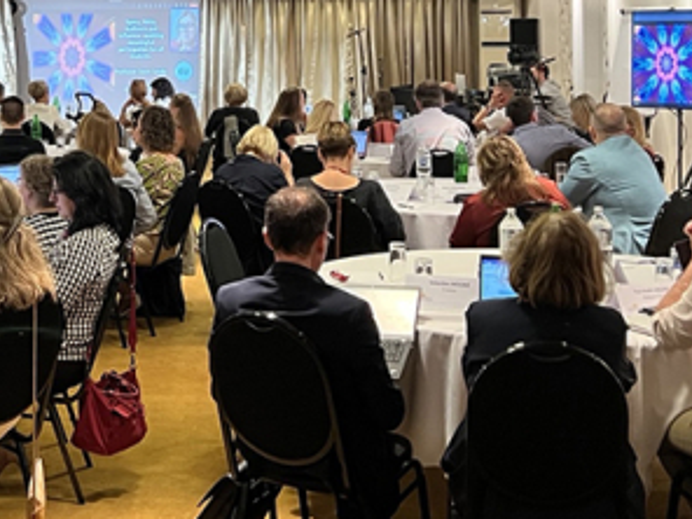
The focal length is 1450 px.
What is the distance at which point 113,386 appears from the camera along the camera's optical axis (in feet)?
14.4

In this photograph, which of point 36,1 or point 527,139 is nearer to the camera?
point 527,139

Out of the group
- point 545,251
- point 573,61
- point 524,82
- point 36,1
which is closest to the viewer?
point 545,251

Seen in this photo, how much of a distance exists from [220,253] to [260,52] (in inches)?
578

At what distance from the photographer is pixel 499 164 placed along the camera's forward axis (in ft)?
18.1

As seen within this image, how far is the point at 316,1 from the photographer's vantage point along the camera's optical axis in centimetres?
1899

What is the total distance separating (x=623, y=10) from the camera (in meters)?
13.4

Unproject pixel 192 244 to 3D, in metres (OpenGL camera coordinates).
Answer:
(-0.94, 0.09, -8.93)

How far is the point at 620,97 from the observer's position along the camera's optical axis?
44.6ft

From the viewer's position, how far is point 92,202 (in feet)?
15.3

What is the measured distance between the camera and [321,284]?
11.2ft

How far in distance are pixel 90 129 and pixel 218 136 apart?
14.6 ft

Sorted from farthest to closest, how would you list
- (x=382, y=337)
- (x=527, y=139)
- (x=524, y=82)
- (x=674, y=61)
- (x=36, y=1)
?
(x=36, y=1) → (x=524, y=82) → (x=674, y=61) → (x=527, y=139) → (x=382, y=337)

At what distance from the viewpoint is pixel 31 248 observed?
3.78 m

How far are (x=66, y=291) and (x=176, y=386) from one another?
1942 mm

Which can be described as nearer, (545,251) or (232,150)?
(545,251)

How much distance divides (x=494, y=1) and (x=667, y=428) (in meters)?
15.2

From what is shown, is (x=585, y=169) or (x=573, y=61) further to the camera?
(x=573, y=61)

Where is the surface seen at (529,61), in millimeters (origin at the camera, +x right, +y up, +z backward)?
(1685, 1843, -13990)

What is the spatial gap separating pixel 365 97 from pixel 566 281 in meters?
15.7

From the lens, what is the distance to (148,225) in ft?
22.5

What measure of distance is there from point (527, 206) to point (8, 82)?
14366mm

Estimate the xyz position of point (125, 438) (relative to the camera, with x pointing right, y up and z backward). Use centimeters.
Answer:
(-66, -54, -432)
